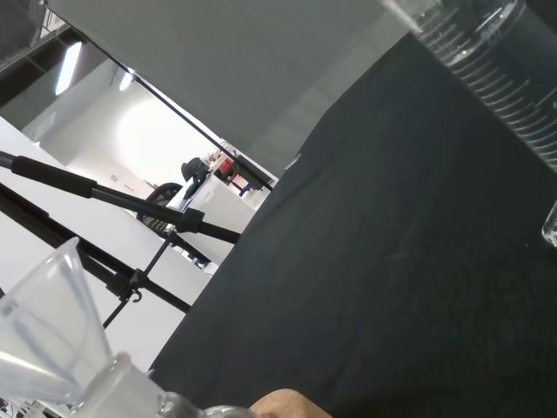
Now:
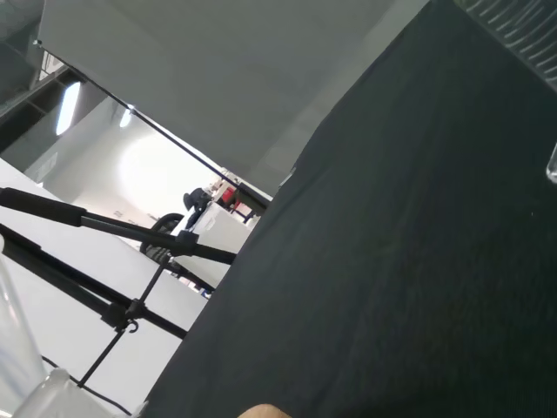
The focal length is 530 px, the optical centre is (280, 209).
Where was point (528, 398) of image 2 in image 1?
[511, 402]
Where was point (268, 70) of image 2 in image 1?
[275, 46]
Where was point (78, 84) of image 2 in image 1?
[79, 44]
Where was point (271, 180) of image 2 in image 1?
[271, 157]
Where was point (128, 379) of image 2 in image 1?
[121, 342]
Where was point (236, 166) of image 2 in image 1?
[236, 141]
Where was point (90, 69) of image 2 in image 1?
[97, 33]
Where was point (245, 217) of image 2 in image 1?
[242, 189]
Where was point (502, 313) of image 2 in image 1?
[494, 329]
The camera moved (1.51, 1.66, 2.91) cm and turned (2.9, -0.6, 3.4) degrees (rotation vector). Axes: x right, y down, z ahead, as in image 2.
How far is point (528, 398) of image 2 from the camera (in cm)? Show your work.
Match in image 1: (511, 402)
Lens distortion: small
With the camera's turn undone = (511, 402) rotated by (-2.9, 0.6, -3.4) degrees = (534, 419)
Parallax in y = 419 − 398 = 21 px
Pixels from centre = 419 − 209 = 210 px
Depth = (focal length × move down − pixels from centre × move ahead) ÷ parallax = (530 × 1.66 − 210 × 2.91) ÷ 21 = (879.8 − 611.1) ÷ 21 = 268.7 ÷ 21 = 12.8 cm
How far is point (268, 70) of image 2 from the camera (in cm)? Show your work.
Match in image 1: (275, 46)
Lens distortion: small
With the camera's turn undone = (275, 46) rotated by (-2.9, 0.6, -3.4) degrees = (272, 75)
Parallax in y = 75 − 70 = 5 px, too small to triangulate
Estimated depth ≈ 194.1 cm
